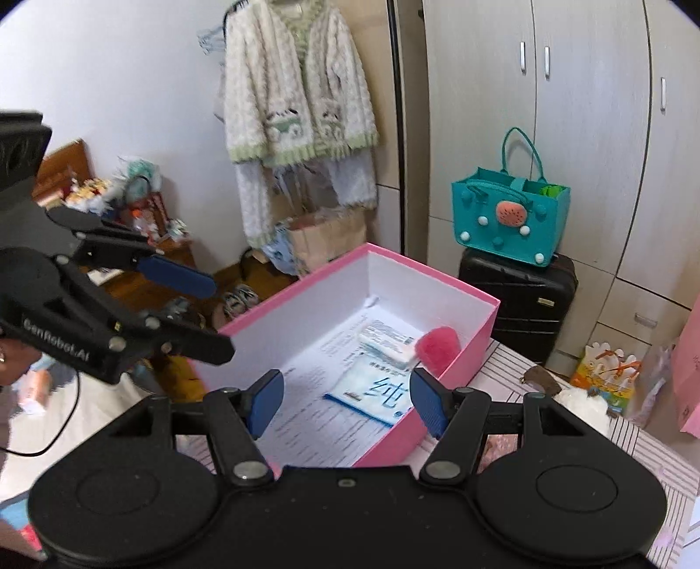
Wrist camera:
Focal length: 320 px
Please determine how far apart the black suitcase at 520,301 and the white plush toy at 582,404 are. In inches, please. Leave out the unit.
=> 24.6
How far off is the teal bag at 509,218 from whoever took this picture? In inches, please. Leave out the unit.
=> 29.1
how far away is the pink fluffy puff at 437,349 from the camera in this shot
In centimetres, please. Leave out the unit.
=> 38.9
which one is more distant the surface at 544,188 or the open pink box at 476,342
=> surface at 544,188
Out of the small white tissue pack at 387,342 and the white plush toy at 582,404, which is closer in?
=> white plush toy
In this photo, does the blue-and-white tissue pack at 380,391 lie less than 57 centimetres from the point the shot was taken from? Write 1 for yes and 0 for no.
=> 1
